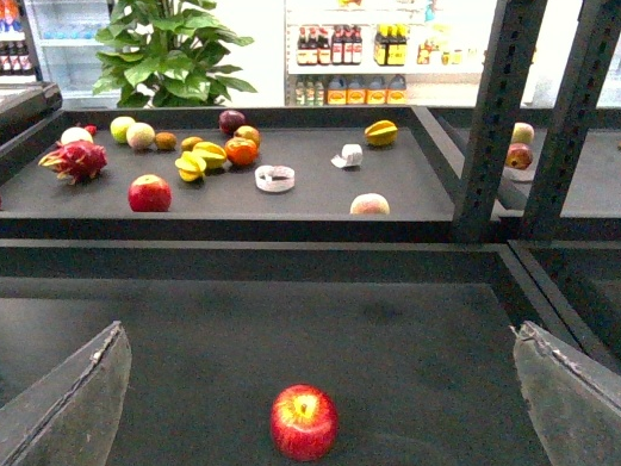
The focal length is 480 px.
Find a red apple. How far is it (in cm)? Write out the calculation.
Pixel: (304, 422)
Edges: (304, 384), (304, 460)
Apparent size = 460 - 384 = 76 px
Physical size ≈ 8.0 cm
Distance = focal length · physical size / apparent size = 480 · 8.0 / 76 = 50.5 cm
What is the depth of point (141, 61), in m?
2.16
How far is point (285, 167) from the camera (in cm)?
118.8
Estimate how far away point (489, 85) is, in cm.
67.8
